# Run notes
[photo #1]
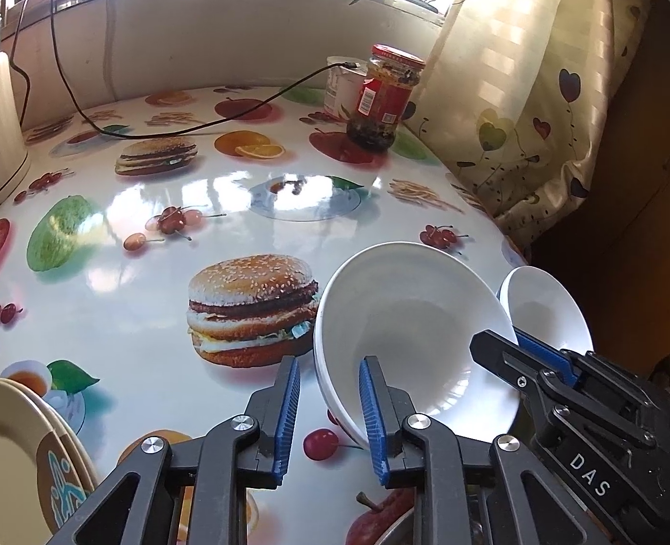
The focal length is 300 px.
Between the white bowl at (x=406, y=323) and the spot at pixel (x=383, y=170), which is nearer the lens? The white bowl at (x=406, y=323)
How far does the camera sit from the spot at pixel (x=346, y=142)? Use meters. 0.36 metres
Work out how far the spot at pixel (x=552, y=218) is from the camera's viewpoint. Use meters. 0.46 metres
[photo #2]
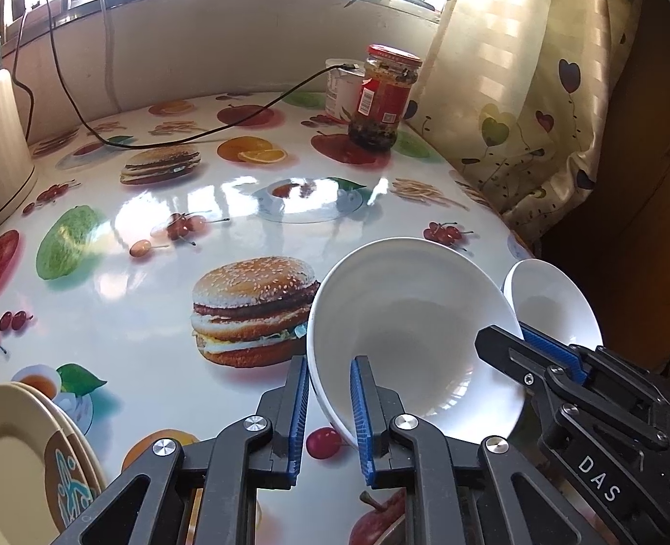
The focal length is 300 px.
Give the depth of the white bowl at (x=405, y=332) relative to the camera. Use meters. 0.16 metres
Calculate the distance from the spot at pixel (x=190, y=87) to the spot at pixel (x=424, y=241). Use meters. 0.48 metres
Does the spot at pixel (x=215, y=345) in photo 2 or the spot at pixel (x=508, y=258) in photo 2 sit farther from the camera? The spot at pixel (x=508, y=258) in photo 2
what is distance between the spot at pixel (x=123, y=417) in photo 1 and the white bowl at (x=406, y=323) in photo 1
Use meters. 0.17 metres
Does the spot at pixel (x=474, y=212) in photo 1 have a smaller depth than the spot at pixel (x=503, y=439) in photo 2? Nope
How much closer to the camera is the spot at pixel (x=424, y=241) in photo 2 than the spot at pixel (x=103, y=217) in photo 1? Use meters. 0.05 metres
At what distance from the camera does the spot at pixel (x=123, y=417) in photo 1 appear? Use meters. 0.12 metres
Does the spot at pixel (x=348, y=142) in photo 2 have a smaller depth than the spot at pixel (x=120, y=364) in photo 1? Nope
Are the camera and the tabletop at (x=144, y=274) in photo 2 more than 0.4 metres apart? Nope
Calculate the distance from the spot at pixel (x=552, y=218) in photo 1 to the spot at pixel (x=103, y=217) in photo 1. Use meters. 0.68 metres
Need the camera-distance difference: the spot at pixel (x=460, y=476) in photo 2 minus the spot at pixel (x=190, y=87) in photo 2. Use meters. -0.33 metres
